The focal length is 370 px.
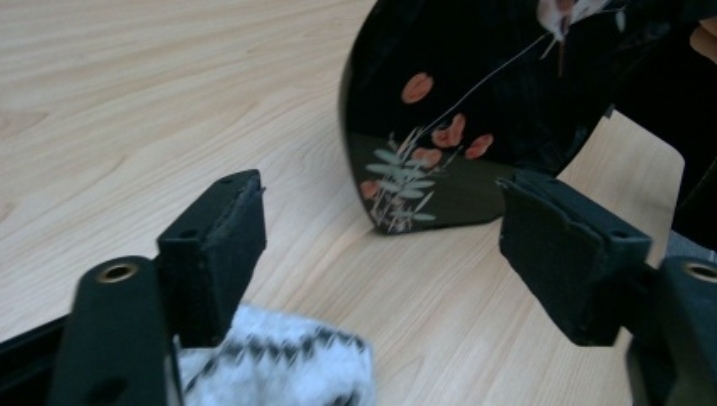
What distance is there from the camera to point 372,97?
182 millimetres

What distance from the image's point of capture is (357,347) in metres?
0.179

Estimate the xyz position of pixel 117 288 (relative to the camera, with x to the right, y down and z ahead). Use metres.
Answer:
(-0.043, 0.015, 0.065)

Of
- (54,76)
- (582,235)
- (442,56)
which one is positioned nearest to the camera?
(582,235)

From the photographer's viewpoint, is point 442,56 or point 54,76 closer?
point 442,56

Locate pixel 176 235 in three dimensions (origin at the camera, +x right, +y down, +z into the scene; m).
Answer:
(-0.035, 0.006, 0.072)

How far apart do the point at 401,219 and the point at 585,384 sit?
0.533 feet

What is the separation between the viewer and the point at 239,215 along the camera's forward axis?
8.4cm

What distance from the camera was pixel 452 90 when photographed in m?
0.194

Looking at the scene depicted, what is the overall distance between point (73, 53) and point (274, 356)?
30.0cm

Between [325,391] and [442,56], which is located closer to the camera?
[325,391]

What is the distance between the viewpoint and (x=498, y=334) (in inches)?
9.61

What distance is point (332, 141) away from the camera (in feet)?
1.023

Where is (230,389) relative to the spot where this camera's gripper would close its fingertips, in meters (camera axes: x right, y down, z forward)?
(-0.056, 0.065, 0.020)

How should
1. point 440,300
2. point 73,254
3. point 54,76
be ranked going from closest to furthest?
1. point 73,254
2. point 440,300
3. point 54,76

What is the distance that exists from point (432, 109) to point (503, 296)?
150mm

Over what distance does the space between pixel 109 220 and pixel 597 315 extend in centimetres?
24.5

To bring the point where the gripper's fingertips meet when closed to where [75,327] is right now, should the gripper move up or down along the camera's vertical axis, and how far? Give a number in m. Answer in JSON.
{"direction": "down", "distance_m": 0.017}

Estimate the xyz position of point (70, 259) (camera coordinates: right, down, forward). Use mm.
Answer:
(-158, 31, 200)

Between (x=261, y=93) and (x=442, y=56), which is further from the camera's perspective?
(x=261, y=93)

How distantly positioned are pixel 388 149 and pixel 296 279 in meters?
0.098

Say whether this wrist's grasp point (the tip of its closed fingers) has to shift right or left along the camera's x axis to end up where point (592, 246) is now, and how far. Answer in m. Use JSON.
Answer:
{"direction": "right", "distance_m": 0.036}

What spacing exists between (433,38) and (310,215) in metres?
0.142

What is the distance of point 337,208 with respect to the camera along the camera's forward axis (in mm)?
270

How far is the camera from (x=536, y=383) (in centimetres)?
23.1

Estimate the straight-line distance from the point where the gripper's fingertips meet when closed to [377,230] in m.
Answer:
0.158

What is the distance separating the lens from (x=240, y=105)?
30.8 cm
